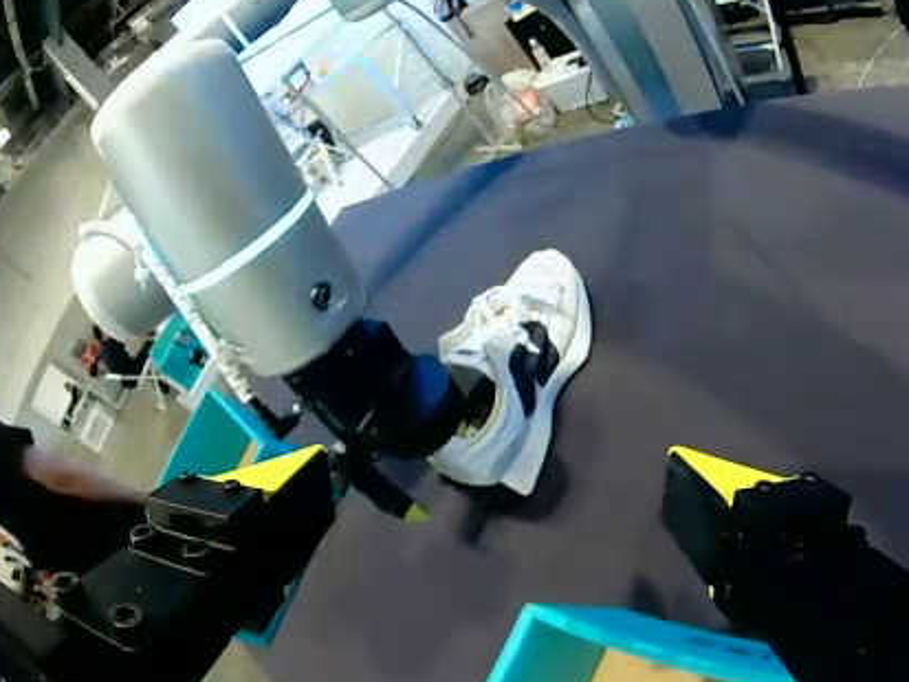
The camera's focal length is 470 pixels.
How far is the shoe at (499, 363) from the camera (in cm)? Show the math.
Physical size ≈ 13.2 cm
Edge pixels: (440, 339), (560, 389)
Size in the image = √((560 - 440)² + (389 - 339)²) = 130 px
Depth = focal length · physical size / size in the image = 470 · 13.2 / 130 = 47.7 cm
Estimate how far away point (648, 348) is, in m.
0.448
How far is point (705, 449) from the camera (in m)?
0.348
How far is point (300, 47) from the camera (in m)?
1.883
